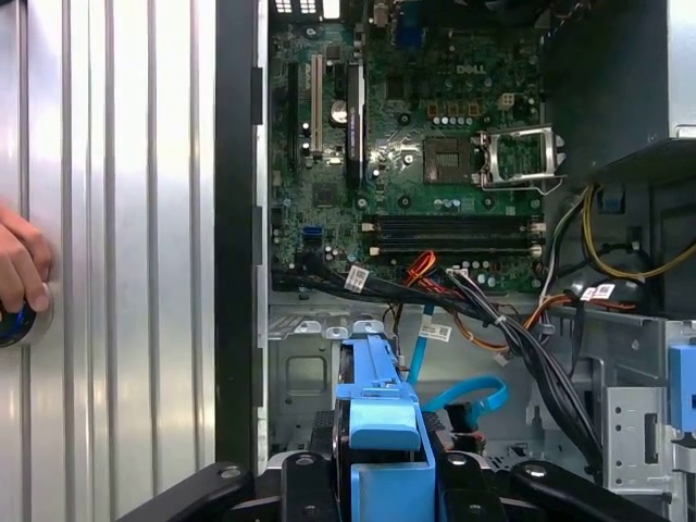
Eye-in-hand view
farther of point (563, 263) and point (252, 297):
point (563, 263)
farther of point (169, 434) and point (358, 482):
point (169, 434)
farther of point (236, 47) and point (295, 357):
point (295, 357)
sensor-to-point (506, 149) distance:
38.9 cm
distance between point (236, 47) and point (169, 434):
33.9 cm
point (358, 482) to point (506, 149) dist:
35.4 cm
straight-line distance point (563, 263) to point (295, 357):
26.2 cm
